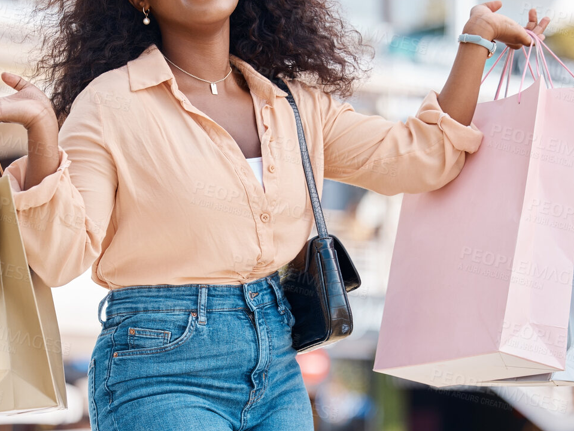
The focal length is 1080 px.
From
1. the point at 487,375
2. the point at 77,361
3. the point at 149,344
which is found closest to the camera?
the point at 149,344

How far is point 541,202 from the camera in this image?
7.74ft

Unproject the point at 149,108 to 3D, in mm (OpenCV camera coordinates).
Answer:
(-277, -214, 2173)

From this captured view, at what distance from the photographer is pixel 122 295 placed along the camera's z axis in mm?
2130

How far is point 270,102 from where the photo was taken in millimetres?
2360

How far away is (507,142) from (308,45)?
1.77ft

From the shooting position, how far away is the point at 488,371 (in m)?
2.39

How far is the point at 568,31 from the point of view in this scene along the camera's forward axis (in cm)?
2071

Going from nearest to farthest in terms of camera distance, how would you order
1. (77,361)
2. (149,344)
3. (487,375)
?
(149,344) < (487,375) < (77,361)

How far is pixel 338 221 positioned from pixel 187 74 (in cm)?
1533

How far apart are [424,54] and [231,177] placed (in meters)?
16.9

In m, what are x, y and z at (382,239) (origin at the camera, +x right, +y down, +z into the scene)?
(1.53, 0.38, 17.28)

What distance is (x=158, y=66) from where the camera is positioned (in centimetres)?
224

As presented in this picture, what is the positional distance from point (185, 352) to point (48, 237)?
34 cm

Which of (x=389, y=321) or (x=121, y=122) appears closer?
(x=121, y=122)

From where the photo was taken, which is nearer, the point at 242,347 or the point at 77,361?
the point at 242,347

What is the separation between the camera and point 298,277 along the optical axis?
90.7 inches

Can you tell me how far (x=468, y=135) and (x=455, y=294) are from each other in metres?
0.37

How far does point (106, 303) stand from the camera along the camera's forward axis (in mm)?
2208

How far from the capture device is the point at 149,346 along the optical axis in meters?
2.04

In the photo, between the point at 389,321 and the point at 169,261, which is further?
the point at 389,321

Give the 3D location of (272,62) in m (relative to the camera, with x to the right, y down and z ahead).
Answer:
(-0.03, -0.36, 2.57)

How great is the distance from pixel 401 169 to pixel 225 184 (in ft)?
1.60
